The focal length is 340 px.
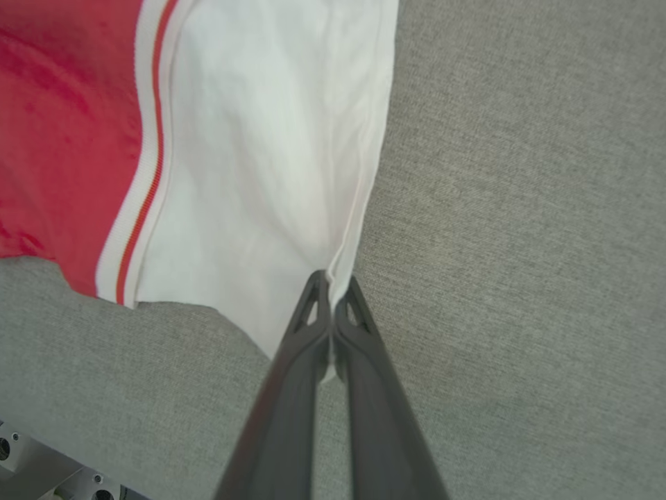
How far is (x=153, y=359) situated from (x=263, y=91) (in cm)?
12.6

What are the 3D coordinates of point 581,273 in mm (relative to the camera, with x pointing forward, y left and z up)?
(139, -99, -9)

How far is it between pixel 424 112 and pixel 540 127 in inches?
1.82

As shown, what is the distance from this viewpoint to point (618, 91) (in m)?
0.138

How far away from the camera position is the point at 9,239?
148 mm

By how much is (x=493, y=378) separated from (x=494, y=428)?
0.021m

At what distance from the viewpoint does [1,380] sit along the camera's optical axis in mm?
160

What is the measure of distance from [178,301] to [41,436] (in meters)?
0.109

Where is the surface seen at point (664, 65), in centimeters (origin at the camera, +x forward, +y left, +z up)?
(13.8, -13.6, 7.5)

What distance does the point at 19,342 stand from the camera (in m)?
0.156

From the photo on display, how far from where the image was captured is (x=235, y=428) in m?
0.150

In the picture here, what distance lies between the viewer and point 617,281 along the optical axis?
138mm

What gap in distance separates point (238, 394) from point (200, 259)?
0.062 metres

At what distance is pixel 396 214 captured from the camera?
14.0 cm

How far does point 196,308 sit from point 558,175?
0.525 feet

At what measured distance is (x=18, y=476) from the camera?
12.72 inches

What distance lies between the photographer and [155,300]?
0.149m

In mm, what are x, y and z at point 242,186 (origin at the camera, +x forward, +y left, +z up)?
(142, 38, 27)
